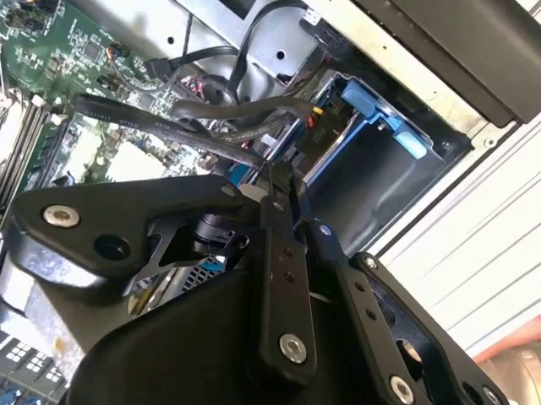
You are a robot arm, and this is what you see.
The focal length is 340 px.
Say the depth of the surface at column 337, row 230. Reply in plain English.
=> The surface at column 337, row 230 sits about 22.4 centimeters away.
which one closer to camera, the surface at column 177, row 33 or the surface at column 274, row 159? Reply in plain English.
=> It's the surface at column 274, row 159.
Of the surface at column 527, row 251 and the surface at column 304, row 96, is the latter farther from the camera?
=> no
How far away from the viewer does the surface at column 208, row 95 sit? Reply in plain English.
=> That's 29.0 centimeters.
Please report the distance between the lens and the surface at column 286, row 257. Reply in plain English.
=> Estimated at 8.9 centimeters.
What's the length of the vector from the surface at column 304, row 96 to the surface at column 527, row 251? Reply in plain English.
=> It's about 30.1 centimeters.
